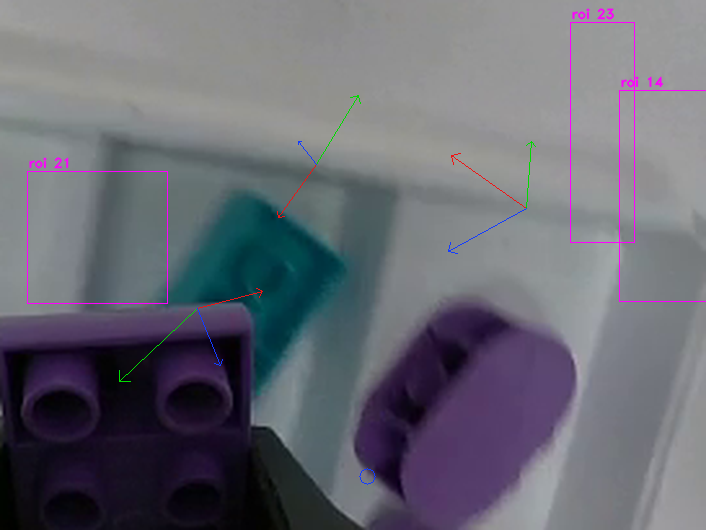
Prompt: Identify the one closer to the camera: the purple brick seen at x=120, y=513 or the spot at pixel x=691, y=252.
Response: purple brick seen at x=120, y=513

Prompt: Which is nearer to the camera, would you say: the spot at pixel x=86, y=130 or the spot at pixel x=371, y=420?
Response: spot at pixel x=86, y=130

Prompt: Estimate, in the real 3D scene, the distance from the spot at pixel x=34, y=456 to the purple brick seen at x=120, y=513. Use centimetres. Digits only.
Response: 1.5

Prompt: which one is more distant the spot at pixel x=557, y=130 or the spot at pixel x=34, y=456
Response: spot at pixel x=557, y=130

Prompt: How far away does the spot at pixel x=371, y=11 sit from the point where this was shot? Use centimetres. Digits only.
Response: 28.4

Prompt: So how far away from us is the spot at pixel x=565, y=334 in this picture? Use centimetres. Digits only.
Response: 33.4

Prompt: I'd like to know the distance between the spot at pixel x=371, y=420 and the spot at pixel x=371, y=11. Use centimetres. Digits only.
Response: 11.5

